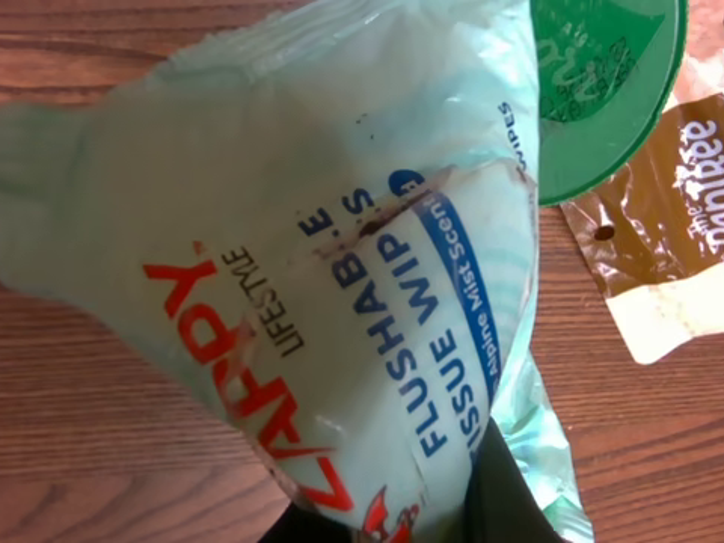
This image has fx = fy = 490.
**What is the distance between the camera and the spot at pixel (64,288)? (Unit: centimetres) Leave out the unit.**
17.8

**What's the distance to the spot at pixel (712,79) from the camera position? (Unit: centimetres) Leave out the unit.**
15.5

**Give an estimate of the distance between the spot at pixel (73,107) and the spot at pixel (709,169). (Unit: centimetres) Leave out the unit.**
21.9

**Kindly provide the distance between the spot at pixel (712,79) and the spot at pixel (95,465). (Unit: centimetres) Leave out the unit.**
27.0

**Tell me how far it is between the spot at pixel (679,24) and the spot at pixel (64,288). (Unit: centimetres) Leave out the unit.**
19.7

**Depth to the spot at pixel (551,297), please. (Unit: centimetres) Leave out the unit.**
20.7

